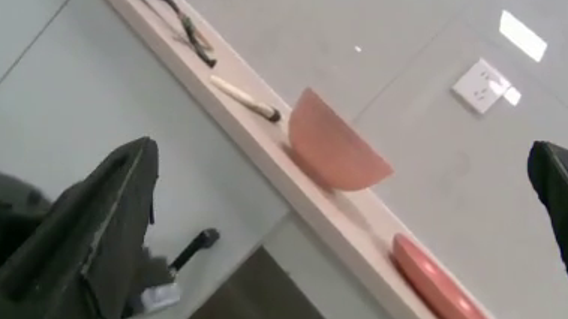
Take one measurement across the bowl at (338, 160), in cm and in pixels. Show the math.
Physical size: about 12.2 cm
Opposite edges: (291, 114), (367, 187)
Apparent size = sqrt((367 - 291)^2 + (187 - 114)^2) = 105 px
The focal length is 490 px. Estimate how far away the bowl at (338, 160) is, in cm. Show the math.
Depth = focal length * physical size / apparent size = 490 * 12.2 / 105 = 56.9 cm
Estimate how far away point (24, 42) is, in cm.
61.5
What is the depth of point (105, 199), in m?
0.097
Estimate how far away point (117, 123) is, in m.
0.556
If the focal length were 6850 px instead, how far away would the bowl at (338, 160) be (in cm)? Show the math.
Depth = focal length * physical size / apparent size = 6850 * 12.2 / 105 = 795.9 cm
